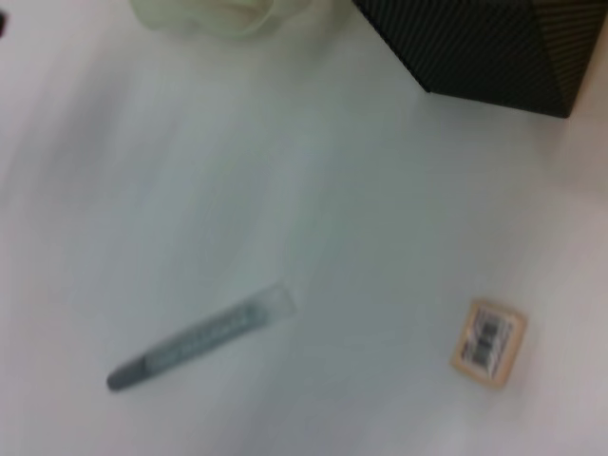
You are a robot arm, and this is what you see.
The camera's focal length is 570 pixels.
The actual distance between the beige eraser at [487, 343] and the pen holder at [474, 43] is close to 12 centimetres.
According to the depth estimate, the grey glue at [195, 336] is 32 centimetres from the camera.
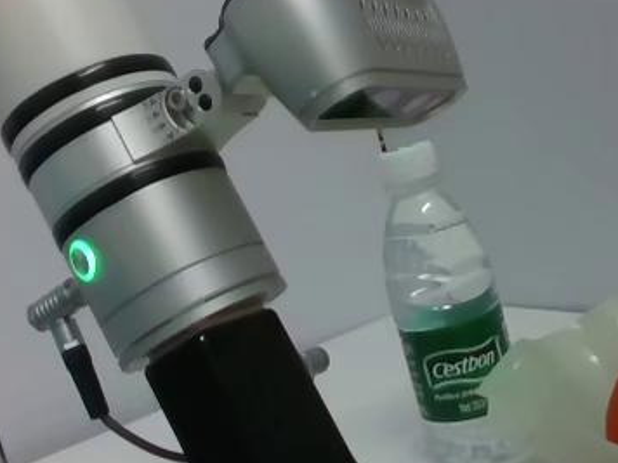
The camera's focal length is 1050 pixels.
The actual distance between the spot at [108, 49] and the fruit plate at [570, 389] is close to 33 centimetres.
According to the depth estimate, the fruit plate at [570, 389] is 55 centimetres from the camera.
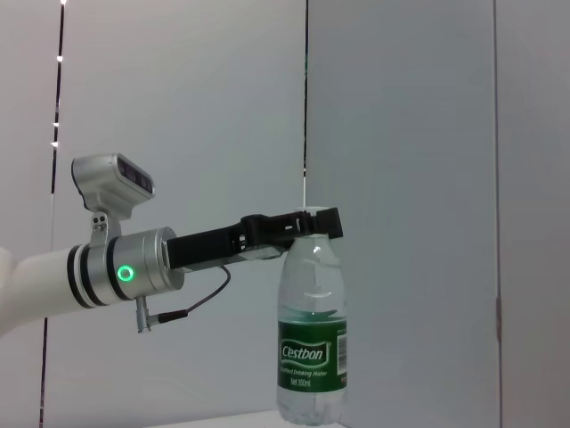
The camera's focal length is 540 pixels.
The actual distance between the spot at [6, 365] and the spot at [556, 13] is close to 80 centimetres.
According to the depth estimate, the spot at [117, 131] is 82 centimetres from the camera.
